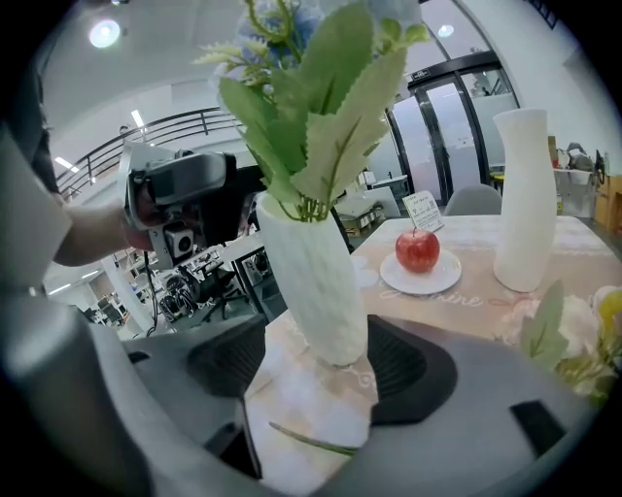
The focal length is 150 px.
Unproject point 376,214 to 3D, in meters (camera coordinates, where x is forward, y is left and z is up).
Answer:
(2.813, -1.311, 0.585)

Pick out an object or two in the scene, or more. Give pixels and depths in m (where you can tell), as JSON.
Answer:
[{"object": "small white ribbed vase", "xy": [311, 282]}, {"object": "plate", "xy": [420, 281], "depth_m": 0.213}, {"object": "tall white vase", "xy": [525, 195]}, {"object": "thin green stem", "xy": [317, 444]}]

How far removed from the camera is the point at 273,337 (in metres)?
0.23

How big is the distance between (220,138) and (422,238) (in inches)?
139.92

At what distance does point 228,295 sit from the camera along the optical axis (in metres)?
1.92

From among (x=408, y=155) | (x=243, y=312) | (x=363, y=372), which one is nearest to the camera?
(x=363, y=372)

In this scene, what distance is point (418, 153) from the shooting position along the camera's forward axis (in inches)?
92.31

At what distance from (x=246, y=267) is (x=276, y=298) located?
96.2 centimetres

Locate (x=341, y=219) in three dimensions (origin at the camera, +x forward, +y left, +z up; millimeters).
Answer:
(2609, -533, 416)

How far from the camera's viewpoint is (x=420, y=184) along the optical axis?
2.62 metres

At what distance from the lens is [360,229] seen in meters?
2.58

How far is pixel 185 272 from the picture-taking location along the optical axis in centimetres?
132.8

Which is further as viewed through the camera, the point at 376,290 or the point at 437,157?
the point at 437,157

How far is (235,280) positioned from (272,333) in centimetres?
232.3

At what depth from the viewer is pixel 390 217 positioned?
2956mm

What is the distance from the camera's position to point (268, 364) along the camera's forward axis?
6.98 inches

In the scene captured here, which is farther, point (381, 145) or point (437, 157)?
point (381, 145)

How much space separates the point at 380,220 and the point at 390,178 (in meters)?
1.08
